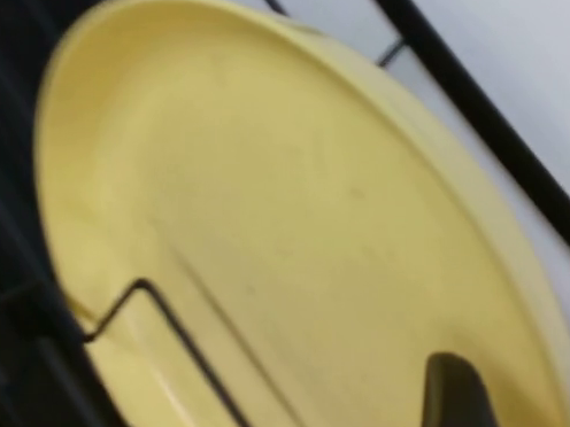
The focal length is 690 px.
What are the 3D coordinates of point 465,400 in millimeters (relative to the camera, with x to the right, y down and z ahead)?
(25, 25, 95)

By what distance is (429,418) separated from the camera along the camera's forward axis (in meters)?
0.093

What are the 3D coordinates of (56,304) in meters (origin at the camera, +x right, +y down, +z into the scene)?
(-0.090, 0.036, 0.277)

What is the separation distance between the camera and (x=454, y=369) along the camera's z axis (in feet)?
0.344

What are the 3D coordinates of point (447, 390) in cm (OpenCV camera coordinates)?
(2.3, 2.5, 9.8)

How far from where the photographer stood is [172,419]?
27.4cm

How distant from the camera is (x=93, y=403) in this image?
0.268 meters

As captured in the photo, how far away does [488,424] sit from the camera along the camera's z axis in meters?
0.089

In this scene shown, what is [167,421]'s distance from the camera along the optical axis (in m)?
0.273

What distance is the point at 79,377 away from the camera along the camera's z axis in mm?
270

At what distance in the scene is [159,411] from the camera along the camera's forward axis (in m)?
0.273

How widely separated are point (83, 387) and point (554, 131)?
20.5 cm

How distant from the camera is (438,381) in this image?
0.332 ft
